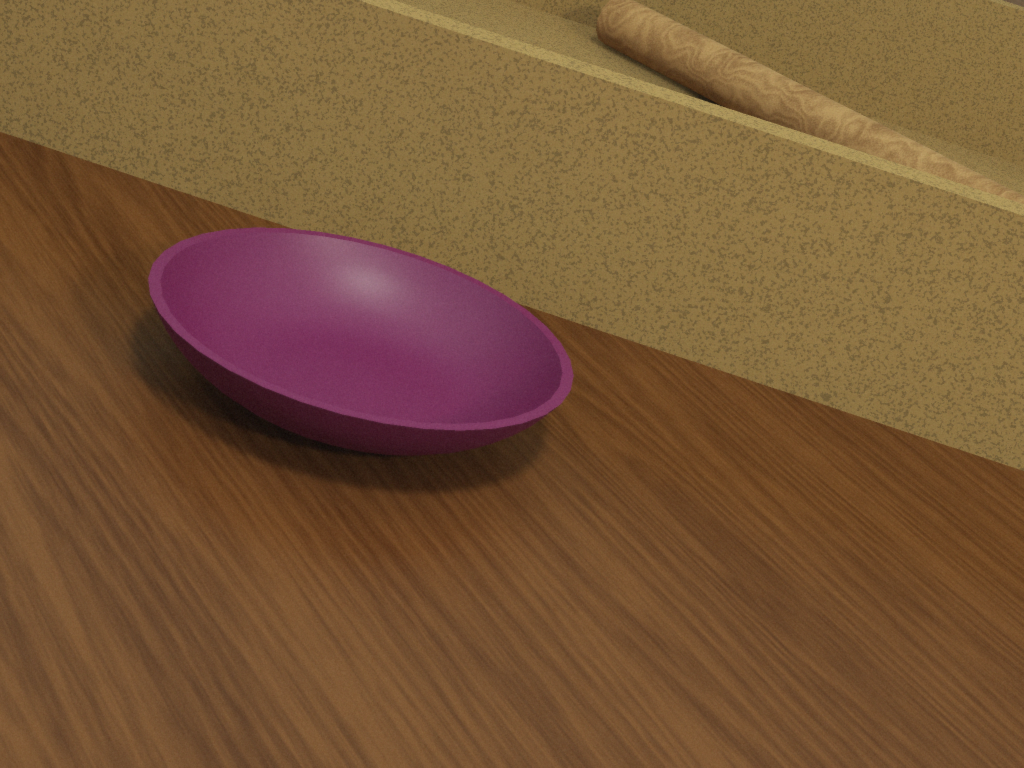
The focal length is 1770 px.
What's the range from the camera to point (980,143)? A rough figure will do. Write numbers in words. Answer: eighty-nine centimetres
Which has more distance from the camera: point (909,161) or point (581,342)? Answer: point (909,161)
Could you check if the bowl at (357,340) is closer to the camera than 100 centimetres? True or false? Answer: true
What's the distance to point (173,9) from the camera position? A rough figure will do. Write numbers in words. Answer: fifty-three centimetres
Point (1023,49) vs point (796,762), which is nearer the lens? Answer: point (796,762)
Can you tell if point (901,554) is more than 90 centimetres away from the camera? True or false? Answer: false
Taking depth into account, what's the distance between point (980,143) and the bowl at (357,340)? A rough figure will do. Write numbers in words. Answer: fifty centimetres
